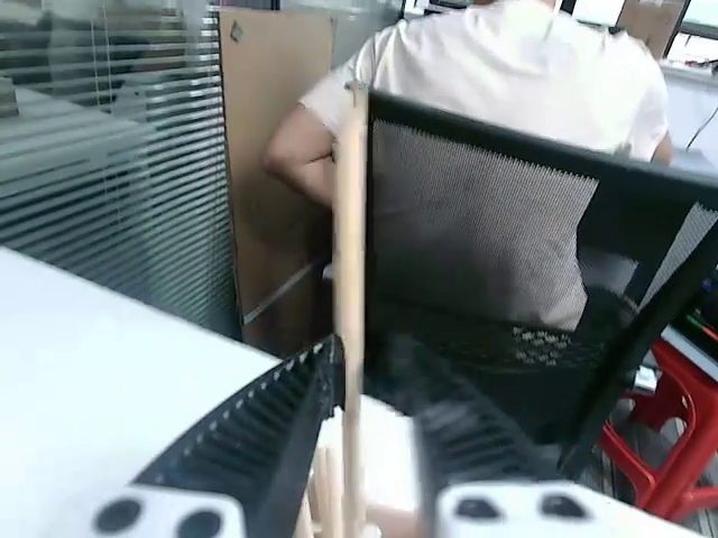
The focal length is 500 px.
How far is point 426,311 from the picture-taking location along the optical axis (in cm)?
75.0

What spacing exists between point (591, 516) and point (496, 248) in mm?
593

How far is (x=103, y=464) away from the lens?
14.47 inches

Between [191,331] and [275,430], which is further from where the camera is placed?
[191,331]

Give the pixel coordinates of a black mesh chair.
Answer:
(505, 258)

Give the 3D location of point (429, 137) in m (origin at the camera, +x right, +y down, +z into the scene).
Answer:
(0.072, -0.158, 0.603)

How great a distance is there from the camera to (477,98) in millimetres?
696

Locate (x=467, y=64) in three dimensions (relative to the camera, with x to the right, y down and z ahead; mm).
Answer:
(135, -282, 697)

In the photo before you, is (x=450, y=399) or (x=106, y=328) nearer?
(x=450, y=399)

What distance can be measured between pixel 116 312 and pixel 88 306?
0.096 feet

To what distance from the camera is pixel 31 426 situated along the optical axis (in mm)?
383

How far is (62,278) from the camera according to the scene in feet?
1.766

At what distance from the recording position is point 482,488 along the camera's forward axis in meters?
0.079

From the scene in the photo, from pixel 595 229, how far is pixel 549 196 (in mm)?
64

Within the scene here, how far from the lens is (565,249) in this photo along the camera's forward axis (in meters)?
0.630

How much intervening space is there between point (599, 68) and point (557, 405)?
0.467m

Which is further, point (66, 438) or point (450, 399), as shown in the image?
point (66, 438)

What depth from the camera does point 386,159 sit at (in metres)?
0.641
